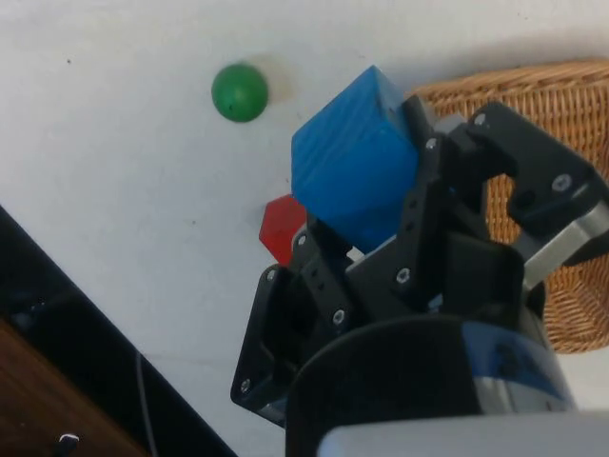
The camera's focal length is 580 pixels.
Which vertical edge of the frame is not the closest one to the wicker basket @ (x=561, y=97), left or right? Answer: left
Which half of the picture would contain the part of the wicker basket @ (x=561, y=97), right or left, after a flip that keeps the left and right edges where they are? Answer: right
